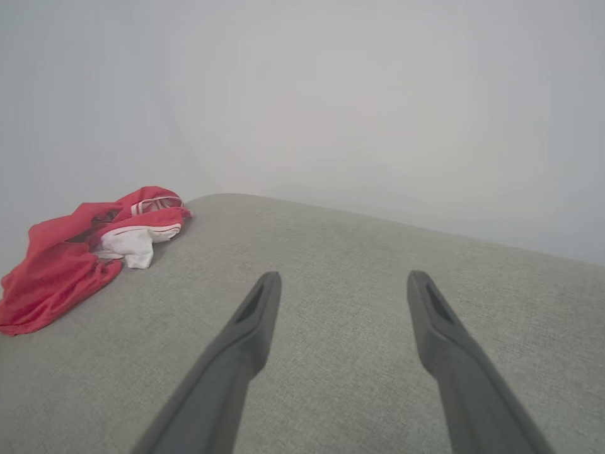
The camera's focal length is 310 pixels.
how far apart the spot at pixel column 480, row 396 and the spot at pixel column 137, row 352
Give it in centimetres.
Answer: 31.9 centimetres
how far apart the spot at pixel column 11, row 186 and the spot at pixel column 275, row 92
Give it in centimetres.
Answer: 68.9 centimetres
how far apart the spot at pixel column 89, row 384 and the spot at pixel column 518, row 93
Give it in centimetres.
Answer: 55.7 centimetres
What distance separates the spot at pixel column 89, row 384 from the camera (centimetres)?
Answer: 29.4 centimetres
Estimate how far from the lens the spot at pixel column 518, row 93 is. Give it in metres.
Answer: 0.362 metres
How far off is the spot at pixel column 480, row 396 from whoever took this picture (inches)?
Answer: 2.4 inches
